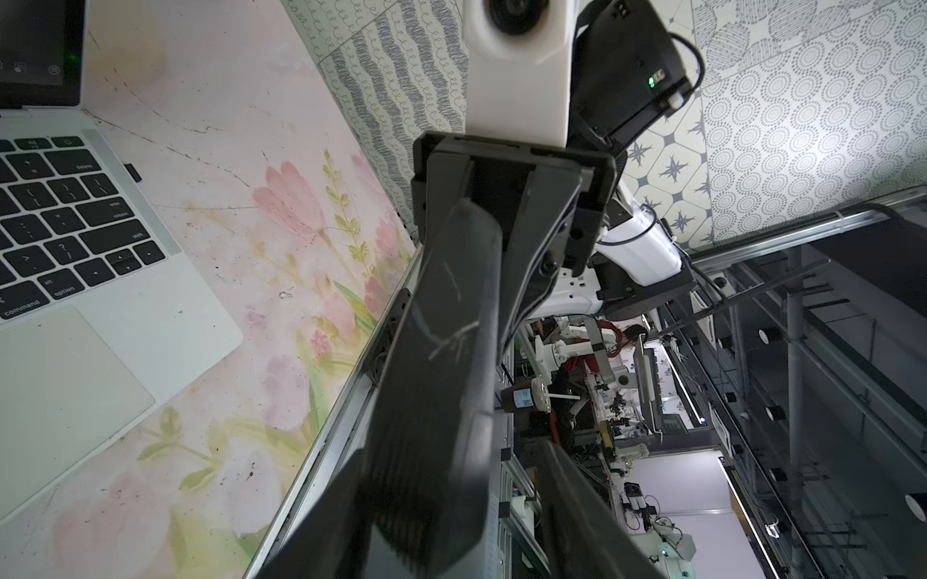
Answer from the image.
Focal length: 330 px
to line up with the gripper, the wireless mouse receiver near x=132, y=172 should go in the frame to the right.
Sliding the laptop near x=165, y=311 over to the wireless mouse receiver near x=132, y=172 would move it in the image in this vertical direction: up.
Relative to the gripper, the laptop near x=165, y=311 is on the left.
